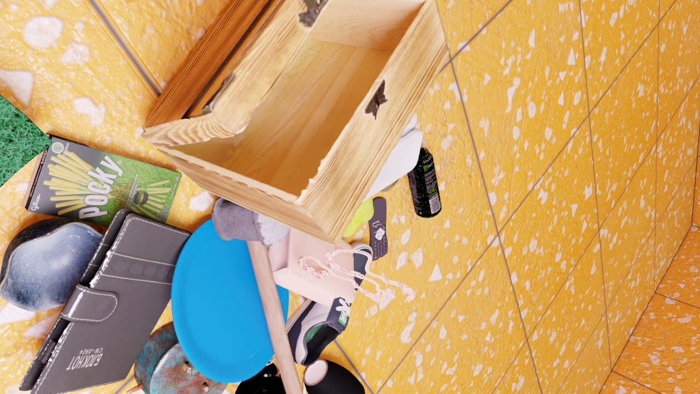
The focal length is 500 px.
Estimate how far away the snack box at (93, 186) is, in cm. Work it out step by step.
Edges: (33, 170), (170, 211)
Real size ≈ 16.2 cm
Apparent size = sqrt((170 - 33)^2 + (211 - 170)^2) = 143 px
Distance from the camera = focal length * real size / apparent size = 500 * 16.2 / 143 = 56.6 cm
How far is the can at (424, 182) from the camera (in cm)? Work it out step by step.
Edges: (421, 148), (433, 216)
Real size ≈ 13.2 cm
Apparent size = sqrt((433 - 421)^2 + (216 - 148)^2) = 69 px
Distance from the camera = focal length * real size / apparent size = 500 * 13.2 / 69 = 95.7 cm
